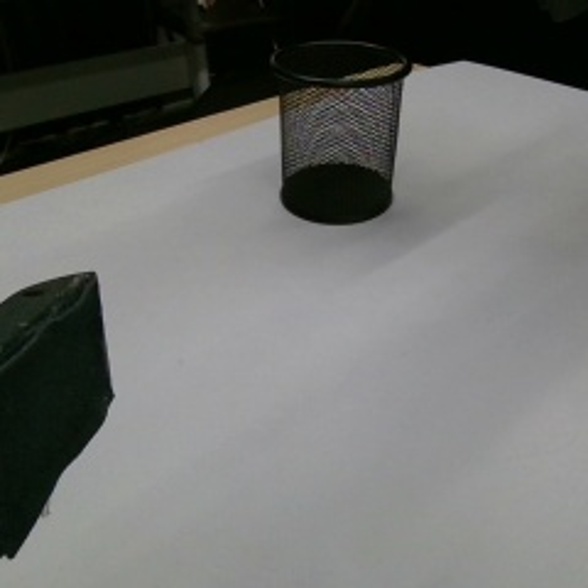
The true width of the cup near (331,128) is 7.5 centimetres.
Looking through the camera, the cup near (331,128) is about 32.7 centimetres away.
